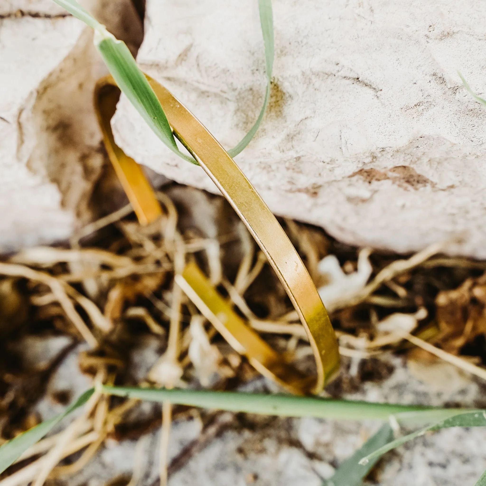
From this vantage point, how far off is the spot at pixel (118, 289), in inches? Approx. 5 inches.
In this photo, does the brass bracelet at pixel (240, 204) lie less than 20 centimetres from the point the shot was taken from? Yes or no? Yes.
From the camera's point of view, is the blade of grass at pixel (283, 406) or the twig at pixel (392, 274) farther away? The twig.
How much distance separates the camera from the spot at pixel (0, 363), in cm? Approx. 13 centimetres.
